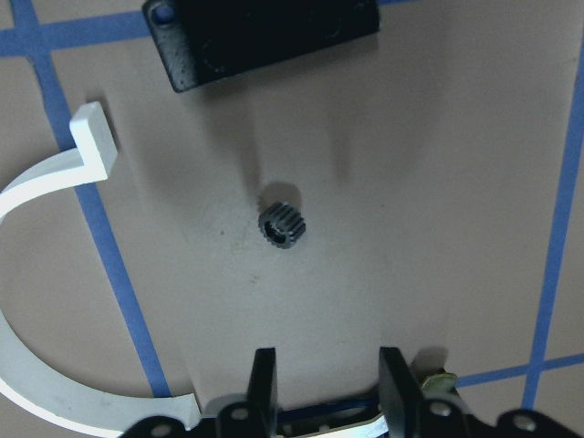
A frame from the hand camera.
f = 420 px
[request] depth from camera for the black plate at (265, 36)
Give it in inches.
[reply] 6.6 inches
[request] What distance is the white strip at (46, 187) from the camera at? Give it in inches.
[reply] 6.6 inches
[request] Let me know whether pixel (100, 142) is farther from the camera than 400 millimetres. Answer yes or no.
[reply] no
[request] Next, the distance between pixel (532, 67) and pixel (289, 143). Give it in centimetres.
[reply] 11.9 centimetres
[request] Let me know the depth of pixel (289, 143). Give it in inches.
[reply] 7.8 inches
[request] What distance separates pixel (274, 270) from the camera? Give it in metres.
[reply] 0.227 metres
